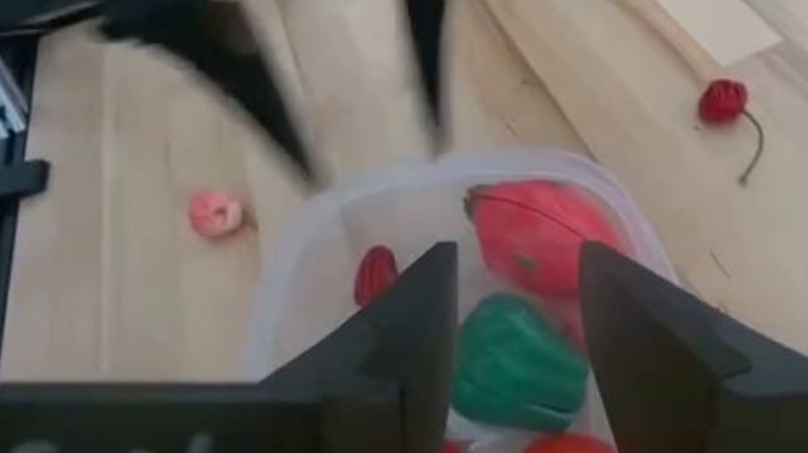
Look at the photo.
In the wrist cam view, is the red strawberry at (371, 274) up or down from where the gripper points, and by how much?

Down by 8.2 cm.

If we only count the gripper's forward direction, how far is the red strawberry at (371, 274) from the fingertips?

About 12.6 cm.

Which way should I jog the tool to line it up with the red strawberry at (371, 274), left or right?

Left.

Advance the TCP 13 cm along its approach direction: would it remain short of the green pepper at (521, 372)?

Nope.

